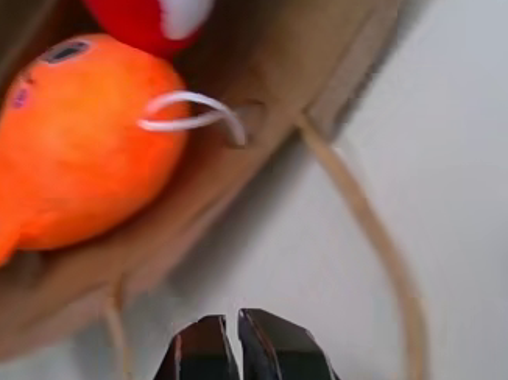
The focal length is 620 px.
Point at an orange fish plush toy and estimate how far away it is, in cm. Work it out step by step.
Location: (67, 164)
Endpoints: (33, 249), (132, 46)
Size in pixels = √((132 - 33)² + (249 - 46)²) = 226 px
Real size ≈ 6.5 cm
Distance from the camera = focal length × real size / size in pixels = 620 × 6.5 / 226 = 17.8 cm
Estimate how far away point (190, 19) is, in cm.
16.0
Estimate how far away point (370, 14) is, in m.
0.151
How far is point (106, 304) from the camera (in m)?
0.173
